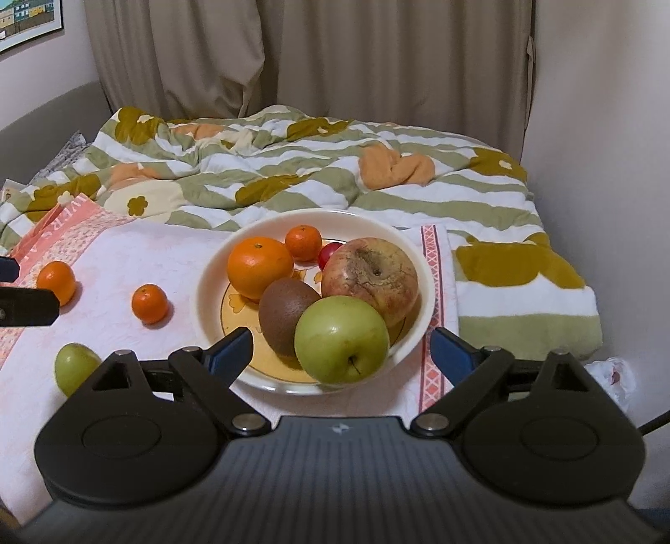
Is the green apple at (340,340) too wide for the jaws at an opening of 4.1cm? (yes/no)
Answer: yes
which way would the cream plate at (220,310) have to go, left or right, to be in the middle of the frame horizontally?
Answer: right
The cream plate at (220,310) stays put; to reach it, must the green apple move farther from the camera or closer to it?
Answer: farther
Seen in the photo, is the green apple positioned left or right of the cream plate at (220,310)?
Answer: right
